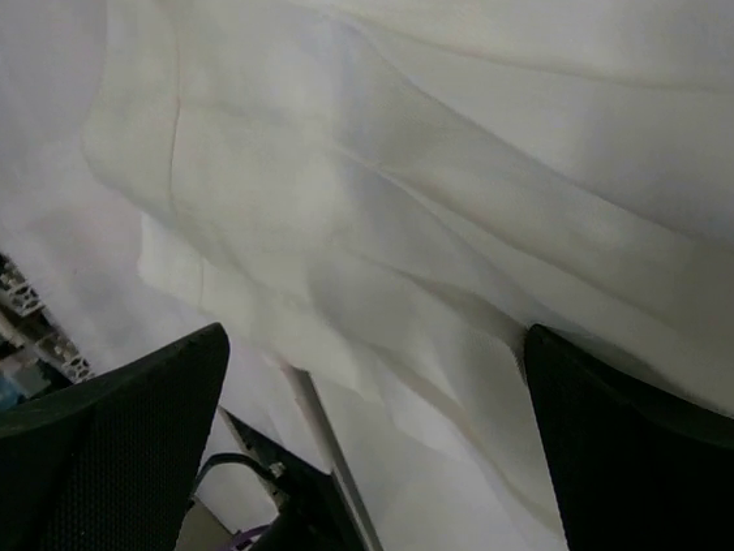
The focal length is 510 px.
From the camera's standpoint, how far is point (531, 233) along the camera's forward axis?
126 millimetres

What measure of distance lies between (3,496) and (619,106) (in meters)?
0.116

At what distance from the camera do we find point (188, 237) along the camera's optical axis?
0.754 feet

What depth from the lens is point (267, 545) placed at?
36.2 cm

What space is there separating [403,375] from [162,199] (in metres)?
0.127

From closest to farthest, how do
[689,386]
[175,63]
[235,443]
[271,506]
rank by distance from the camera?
[689,386]
[175,63]
[235,443]
[271,506]

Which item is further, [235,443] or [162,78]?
[235,443]

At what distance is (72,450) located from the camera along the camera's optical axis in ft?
0.265

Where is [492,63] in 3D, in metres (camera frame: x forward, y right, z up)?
(0.107, 0.027, 0.045)

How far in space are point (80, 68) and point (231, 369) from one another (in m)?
0.182

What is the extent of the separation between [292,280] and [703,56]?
14.8cm

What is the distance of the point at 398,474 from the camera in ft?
0.874

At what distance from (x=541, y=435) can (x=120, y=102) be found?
195 millimetres

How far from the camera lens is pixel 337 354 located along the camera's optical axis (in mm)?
212

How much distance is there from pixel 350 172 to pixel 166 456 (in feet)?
0.286

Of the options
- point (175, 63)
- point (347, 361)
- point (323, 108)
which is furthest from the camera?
point (347, 361)

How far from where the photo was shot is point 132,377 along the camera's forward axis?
0.103 meters

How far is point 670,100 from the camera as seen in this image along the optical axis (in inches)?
3.50

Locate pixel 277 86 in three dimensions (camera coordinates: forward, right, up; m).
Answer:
(0.149, -0.026, 0.055)

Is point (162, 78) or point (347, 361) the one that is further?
point (347, 361)

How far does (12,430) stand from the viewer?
75 mm

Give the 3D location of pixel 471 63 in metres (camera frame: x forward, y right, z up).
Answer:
(0.110, 0.023, 0.046)

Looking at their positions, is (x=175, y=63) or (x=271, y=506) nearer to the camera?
(x=175, y=63)
